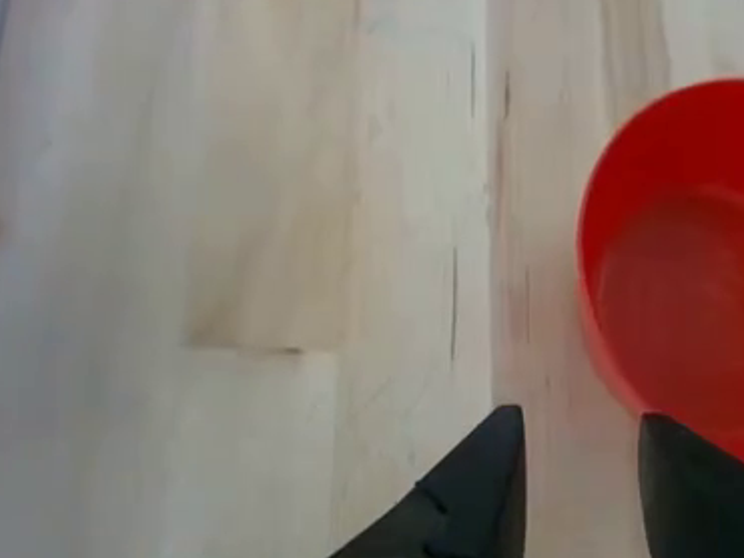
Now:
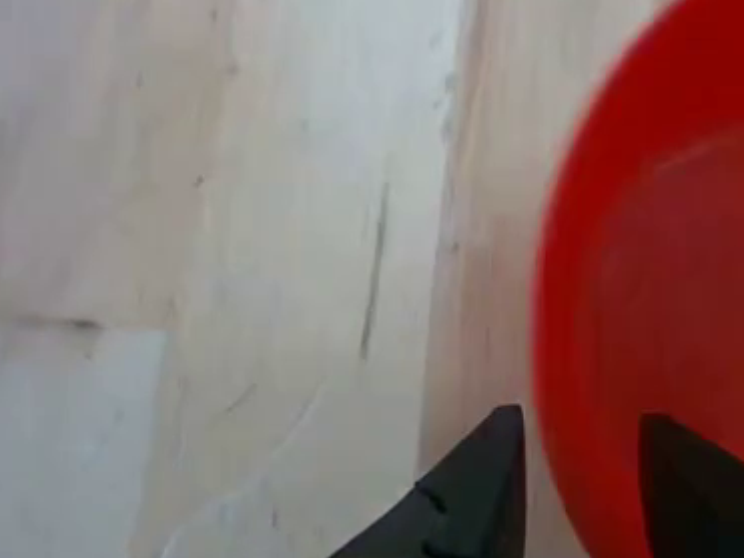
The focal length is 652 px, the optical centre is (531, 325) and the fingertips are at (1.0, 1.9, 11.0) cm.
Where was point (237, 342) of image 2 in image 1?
[378, 356]
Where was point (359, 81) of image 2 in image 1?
[432, 192]
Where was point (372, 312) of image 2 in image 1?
[454, 331]
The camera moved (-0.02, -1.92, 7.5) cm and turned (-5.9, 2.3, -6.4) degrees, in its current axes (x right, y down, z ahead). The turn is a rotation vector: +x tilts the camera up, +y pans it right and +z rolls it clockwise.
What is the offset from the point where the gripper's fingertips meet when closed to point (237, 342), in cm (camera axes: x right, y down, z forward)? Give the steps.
In image 1: (378, 356)
Lens distortion: small
Corrected for the turn = (378, 356) rotated by (5.9, -2.3, 6.4) degrees = (351, 270)
Shift in x = 351 − 237 = 114 px
Pixels from centre = 351 − 531 = -180 px
Depth = (focal length × move right − pixels from centre × move ahead) ÷ shift = (652 × (-0.02) − (-180) × 7.5) ÷ 114 = (-13.04 − (-1350)) ÷ 114 = 1336.96 ÷ 114 = 11.7 cm
Right of the camera = (x − centre x) × depth ÷ focal length = (237 − 531) × 11.7 ÷ 652 = -5.3 cm
Down from the camera = (y − centre y) × depth ÷ focal length = (342 − 325) × 11.7 ÷ 652 = 0.3 cm
Offset = (right, down, depth) − fingertips = (-5.3, 0.3, 11.7) − (1.0, 1.9, 11.0) = (-6.3, -1.6, 0.7) cm
Between the fingers? no
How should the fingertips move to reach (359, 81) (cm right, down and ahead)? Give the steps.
In image 1: (432, 192)
Lens distortion: small
Corrected for the turn = (432, 192) rotated by (5.9, -2.3, 6.4) degrees = (422, 107)
Shift in x = 422 − 359 = 63 px
Pixels from centre = 422 − 531 = -109 px
Depth = (focal length × move right − pixels from centre × move ahead) ÷ shift = (652 × (-0.02) − (-109) × 7.5) ÷ 63 = (-13.04 − (-817.5)) ÷ 63 = 804.46 ÷ 63 = 12.8 cm
Right of the camera = (x − centre x) × depth ÷ focal length = (359 − 531) × 12.8 ÷ 652 = -3.4 cm
Down from the camera = (y − centre y) × depth ÷ focal length = (81 − 325) × 12.8 ÷ 652 = -4.8 cm
Offset = (right, down, depth) − fingertips = (-3.4, -4.8, 12.8) − (1.0, 1.9, 11.0) = (-4.4, -6.7, 1.8) cm
Between the fingers? no
